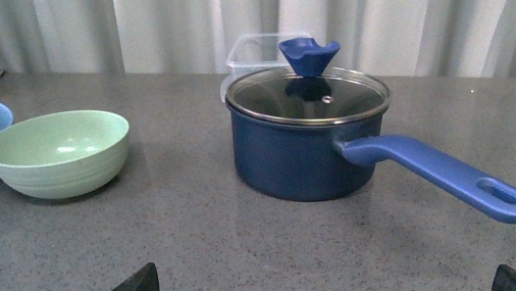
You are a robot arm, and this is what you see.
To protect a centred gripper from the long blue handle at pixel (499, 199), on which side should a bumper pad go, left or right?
right
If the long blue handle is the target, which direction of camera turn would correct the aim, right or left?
right
